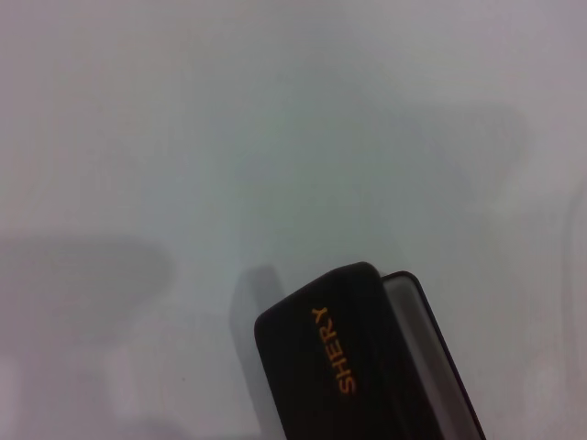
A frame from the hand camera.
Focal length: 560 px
Which one is closer up, the spot at 226,115 or the spot at 368,313?
the spot at 368,313
Say which is more distant from the camera: the spot at 182,36 or the spot at 71,343.
the spot at 182,36
How far away from the viewer does the spot at 375,329 sit? [meters]
0.201m
How far away from the viewer does the spot at 55,196 sit? [meters]
0.262m
How far does the camera sit from the spot at 23,224? [meters]
0.255m
